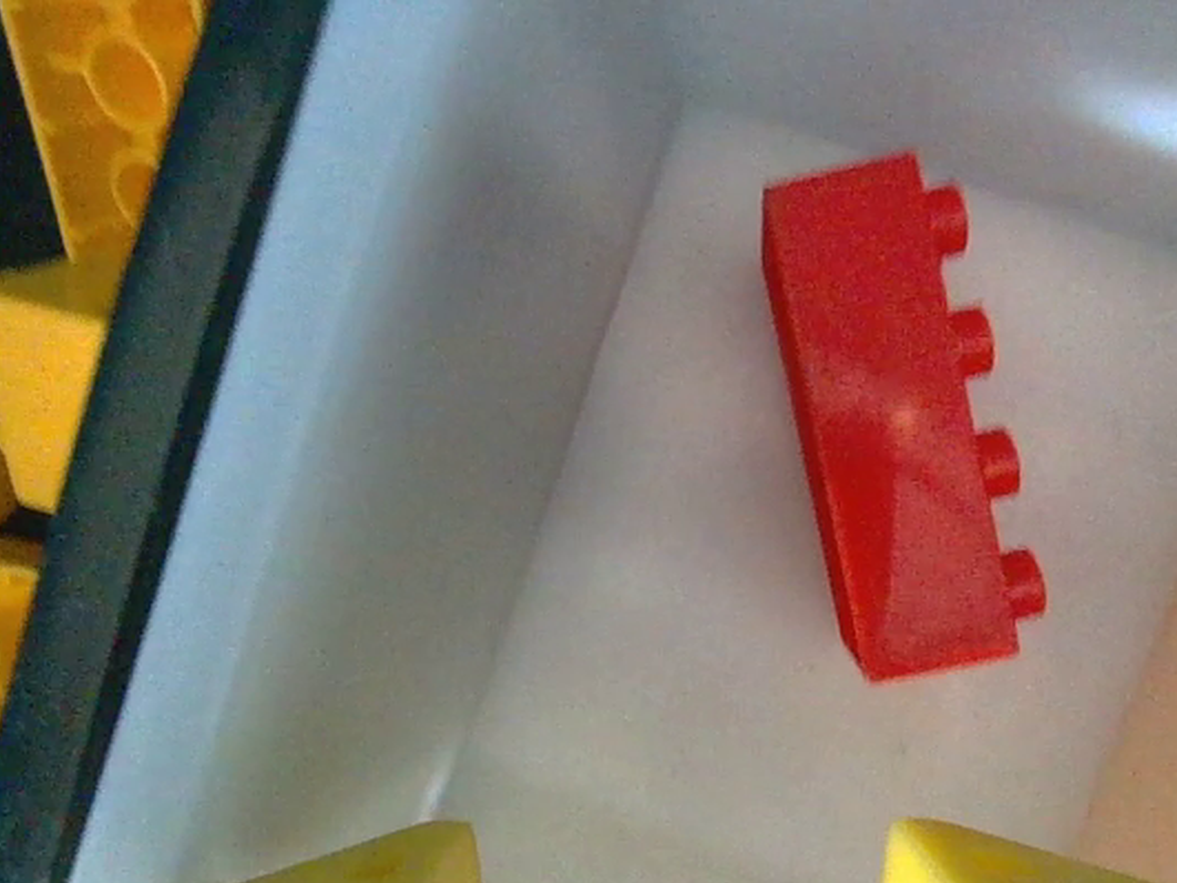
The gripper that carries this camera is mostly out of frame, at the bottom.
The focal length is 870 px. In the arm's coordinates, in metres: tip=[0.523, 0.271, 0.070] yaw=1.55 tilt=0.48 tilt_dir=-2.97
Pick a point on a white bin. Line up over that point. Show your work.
White bin: at (621, 735)
Spot straight below the gripper: (707, 755)
Error right in the picture ≈ -0.014 m
Error up in the picture ≈ 0.004 m
Picture right, in the arm's axes = (cos(yaw), sin(yaw)) = (cos(1.55), sin(1.55)) = (0.021, 1.000)
Picture up, in the arm's axes = (-sin(yaw), cos(yaw)) = (-1.000, 0.021)
Move = error right · picture right + error up · picture up = -0.014 · (0.021, 1.000) + 0.004 · (-1.000, 0.021) = (-0.004, -0.014) m
Goal = tip + move = (0.523, 0.271) + (-0.004, -0.014) = (0.519, 0.257) m
Length of the move = √((-0.004)² + (-0.014)²) = 0.015 m
Already lined up (within 0.02 m)? 0.015 < 0.02, so yes
